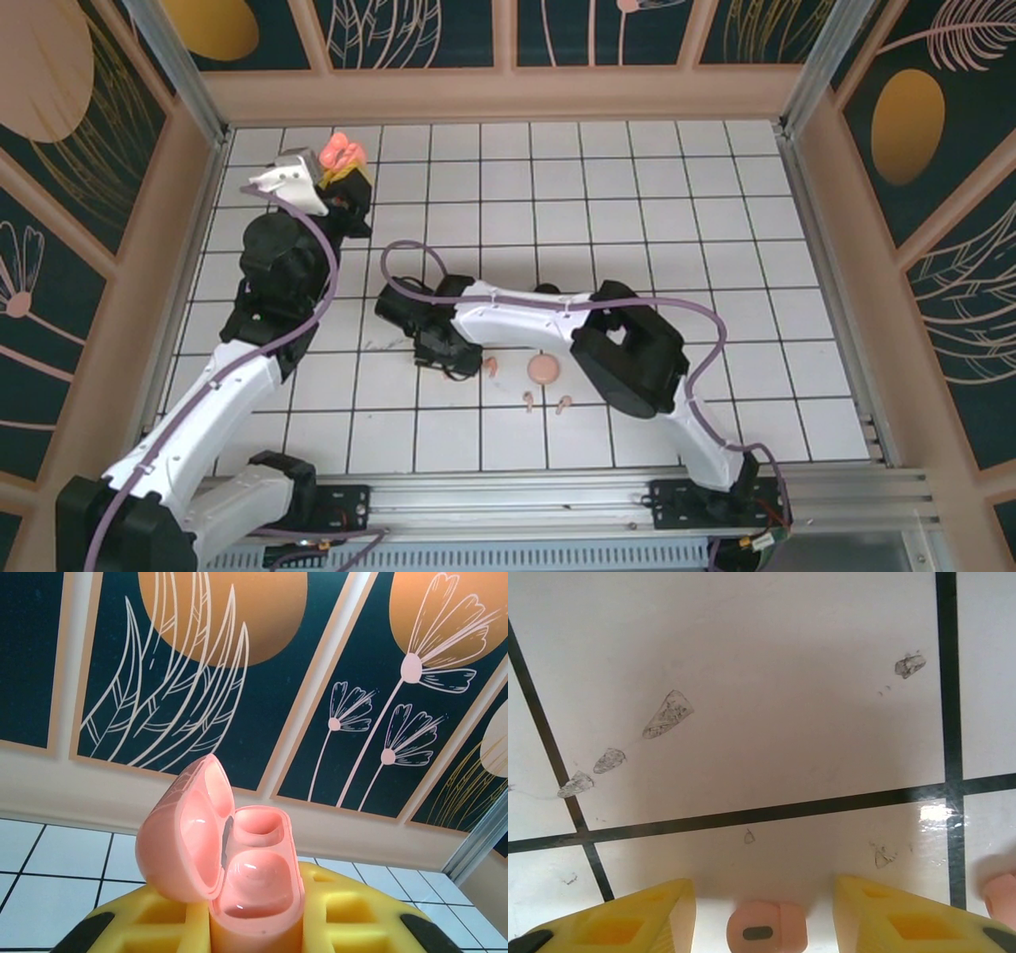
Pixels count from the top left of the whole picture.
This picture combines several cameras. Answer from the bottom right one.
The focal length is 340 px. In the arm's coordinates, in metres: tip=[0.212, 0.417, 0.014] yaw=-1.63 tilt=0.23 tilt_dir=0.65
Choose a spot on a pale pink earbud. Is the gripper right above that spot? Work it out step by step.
Pale pink earbud: at (765, 933)
Going straight down, the gripper lands at: (764, 894)
Offset right in the image ≈ 0.001 m
Offset up in the image ≈ -0.006 m
Image right, in the arm's axes = (cos(yaw), sin(yaw)) = (cos(-1.63), sin(-1.63)) = (-0.059, -0.998)
Image up, in the arm's axes = (-sin(yaw), cos(yaw)) = (0.998, -0.059)
Move = offset right · image right + offset up · image up = 0.001 · (-0.059, -0.998) + (-0.006) · (0.998, -0.059) = (-0.006, -0.001) m
New position = tip + move = (0.212, 0.417) + (-0.006, -0.001) = (0.206, 0.416) m
Length of the move = √((-0.006)² + (-0.001)²) = 0.006 m
Lined up (within 0.02 m)? 0.006 < 0.02, so yes
